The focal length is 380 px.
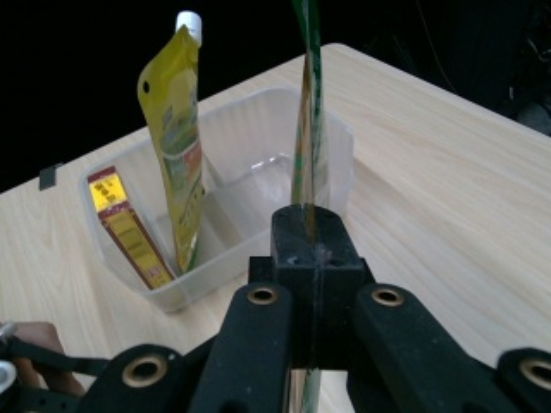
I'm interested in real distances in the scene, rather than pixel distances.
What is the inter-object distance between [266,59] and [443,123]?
0.771 m

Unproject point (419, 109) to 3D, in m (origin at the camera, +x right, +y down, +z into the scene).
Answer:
(0.189, -0.128, 0.496)

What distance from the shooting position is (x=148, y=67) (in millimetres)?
209

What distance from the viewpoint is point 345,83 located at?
566 millimetres

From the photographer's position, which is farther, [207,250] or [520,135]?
[520,135]

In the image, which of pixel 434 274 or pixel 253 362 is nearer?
pixel 253 362

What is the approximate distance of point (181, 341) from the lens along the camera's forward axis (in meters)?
0.321

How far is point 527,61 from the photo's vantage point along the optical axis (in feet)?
4.443

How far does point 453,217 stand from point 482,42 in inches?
45.59

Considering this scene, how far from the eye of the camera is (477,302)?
0.309 m

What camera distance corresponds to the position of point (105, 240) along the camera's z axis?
0.300 meters

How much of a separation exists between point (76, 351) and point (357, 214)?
0.296 m

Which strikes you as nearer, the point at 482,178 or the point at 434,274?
the point at 434,274

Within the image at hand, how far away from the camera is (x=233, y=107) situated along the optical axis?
402 mm

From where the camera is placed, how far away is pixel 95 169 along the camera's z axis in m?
0.353

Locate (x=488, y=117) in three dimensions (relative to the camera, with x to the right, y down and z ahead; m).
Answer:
(0.261, -0.109, 0.465)

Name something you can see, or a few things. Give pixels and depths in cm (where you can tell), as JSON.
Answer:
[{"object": "bag", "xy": [309, 129]}, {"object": "pouch", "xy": [178, 145], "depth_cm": 27.0}, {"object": "bin", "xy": [245, 250]}]
